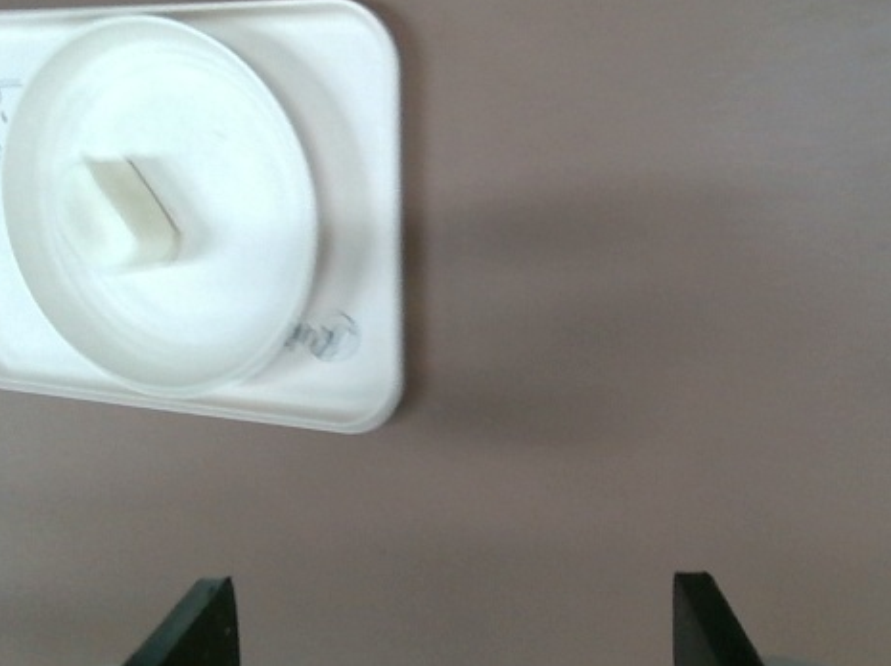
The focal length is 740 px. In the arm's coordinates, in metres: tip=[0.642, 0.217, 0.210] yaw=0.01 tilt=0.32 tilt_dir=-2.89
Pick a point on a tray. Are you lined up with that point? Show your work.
Tray: pixel (368, 144)
Where the gripper would land: (609, 362)
Offset right in the picture ≈ -0.119 m
Offset up in the picture ≈ 0.105 m
Picture right, in the arm's axes = (cos(yaw), sin(yaw)) = (cos(0.01), sin(0.01)) = (1.000, 0.010)
Picture up, in the arm's axes = (-sin(yaw), cos(yaw)) = (-0.010, 1.000)
Move = offset right × picture right + offset up × picture up = -0.119 × (1.000, 0.010) + 0.105 × (-0.010, 1.000) = (-0.120, 0.104) m
Goal = tip + move = (0.642, 0.217) + (-0.120, 0.104) = (0.522, 0.321) m
Length of the move = √((-0.120)² + 0.104²) = 0.159 m
Lined up (within 0.02 m)? 0.159 ≥ 0.02, so no
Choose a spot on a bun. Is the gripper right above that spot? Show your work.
Bun: pixel (133, 209)
Where the gripper would land: (609, 362)
Offset right in the picture ≈ -0.259 m
Offset up in the picture ≈ 0.074 m
Picture right, in the arm's axes = (cos(yaw), sin(yaw)) = (cos(0.01), sin(0.01)) = (1.000, 0.010)
Picture up, in the arm's axes = (-sin(yaw), cos(yaw)) = (-0.010, 1.000)
Move = offset right × picture right + offset up × picture up = -0.259 × (1.000, 0.010) + 0.074 × (-0.010, 1.000) = (-0.260, 0.071) m
Goal = tip + move = (0.642, 0.217) + (-0.260, 0.071) = (0.382, 0.288) m
Length of the move = √((-0.260)² + 0.071²) = 0.270 m
Lined up (within 0.02 m)? 0.270 ≥ 0.02, so no
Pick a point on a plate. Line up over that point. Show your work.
Plate: pixel (234, 297)
Where the gripper would land: (609, 362)
Offset right in the picture ≈ -0.203 m
Offset up in the picture ≈ 0.026 m
Picture right, in the arm's axes = (cos(yaw), sin(yaw)) = (cos(0.01), sin(0.01)) = (1.000, 0.010)
Picture up, in the arm's axes = (-sin(yaw), cos(yaw)) = (-0.010, 1.000)
Move = offset right × picture right + offset up × picture up = -0.203 × (1.000, 0.010) + 0.026 × (-0.010, 1.000) = (-0.203, 0.024) m
Goal = tip + move = (0.642, 0.217) + (-0.203, 0.024) = (0.439, 0.241) m
Length of the move = √((-0.203)² + 0.024²) = 0.204 m
Lined up already (within 0.02 m)? 0.204 ≥ 0.02, so no
